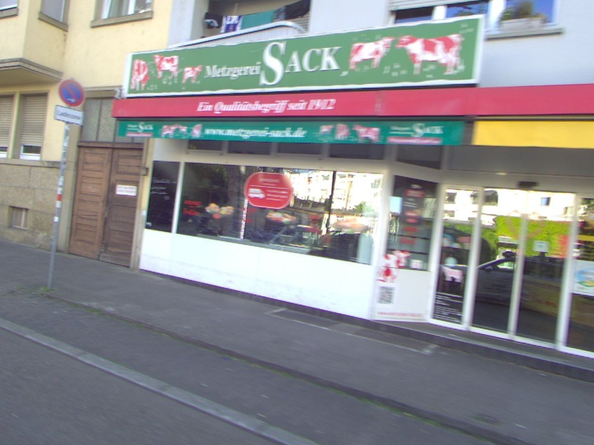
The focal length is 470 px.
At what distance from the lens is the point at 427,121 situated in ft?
19.2

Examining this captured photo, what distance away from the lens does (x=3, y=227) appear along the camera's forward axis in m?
11.9

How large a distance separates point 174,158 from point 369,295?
4.67 metres

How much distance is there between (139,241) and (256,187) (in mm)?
2973

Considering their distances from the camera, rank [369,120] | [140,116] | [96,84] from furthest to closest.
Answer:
[96,84]
[140,116]
[369,120]

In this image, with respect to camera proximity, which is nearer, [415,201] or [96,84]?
[415,201]

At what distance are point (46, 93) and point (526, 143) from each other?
1089 centimetres

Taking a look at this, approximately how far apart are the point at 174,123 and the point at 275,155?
177 cm

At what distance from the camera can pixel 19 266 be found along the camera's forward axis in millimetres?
8755

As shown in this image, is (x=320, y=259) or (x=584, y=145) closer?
(x=584, y=145)

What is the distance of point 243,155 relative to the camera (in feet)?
27.7

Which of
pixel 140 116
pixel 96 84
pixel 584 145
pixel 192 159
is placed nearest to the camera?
pixel 584 145

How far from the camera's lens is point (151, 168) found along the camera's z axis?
955cm

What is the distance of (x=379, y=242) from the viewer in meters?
7.22

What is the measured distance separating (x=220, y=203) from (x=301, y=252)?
3032 millimetres

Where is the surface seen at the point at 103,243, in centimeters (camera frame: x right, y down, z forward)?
(-432, 45, 1036)

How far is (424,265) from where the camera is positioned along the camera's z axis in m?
7.53

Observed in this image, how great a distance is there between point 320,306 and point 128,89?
5.09 meters

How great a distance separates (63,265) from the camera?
30.7ft

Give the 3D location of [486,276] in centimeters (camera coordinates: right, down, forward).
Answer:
(553, 152, 1408)

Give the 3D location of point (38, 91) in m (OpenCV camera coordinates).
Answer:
(-6.48, -3.16, 11.57)

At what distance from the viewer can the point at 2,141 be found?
1248 centimetres

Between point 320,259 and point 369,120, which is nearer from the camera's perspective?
point 369,120
